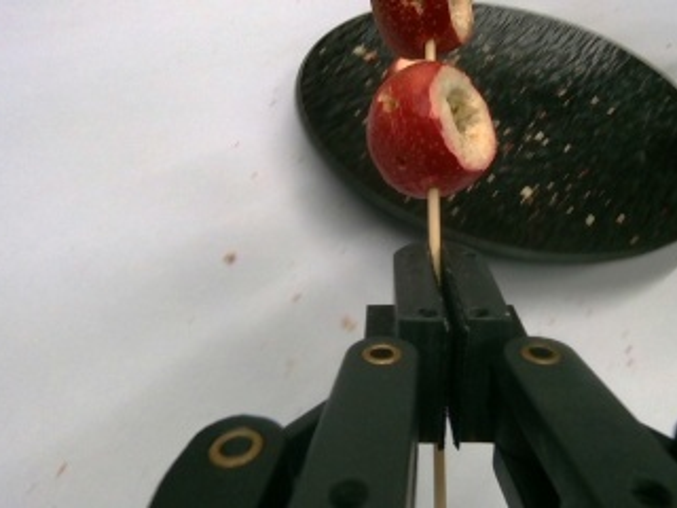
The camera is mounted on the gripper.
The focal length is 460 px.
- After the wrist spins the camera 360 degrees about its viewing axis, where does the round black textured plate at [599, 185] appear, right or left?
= right
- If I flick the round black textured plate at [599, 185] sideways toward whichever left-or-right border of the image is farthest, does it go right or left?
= left
